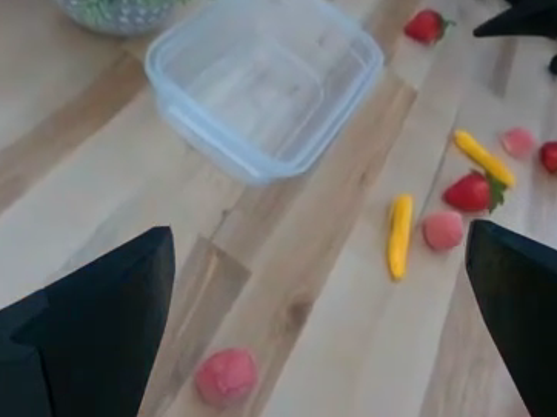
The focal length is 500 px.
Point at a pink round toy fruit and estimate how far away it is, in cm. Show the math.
Pixel: (228, 370)
Edges: (198, 386), (255, 367)
Size in the image = sqrt((255 - 198)**2 + (386 - 367)**2) = 60 px
Actual size ~ 3.1 cm
Depth = focal length * actual size / size in the image = 500 * 3.1 / 60 = 25.8 cm
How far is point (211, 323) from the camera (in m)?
0.28
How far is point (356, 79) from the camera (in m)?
0.38
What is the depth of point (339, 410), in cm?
28.2
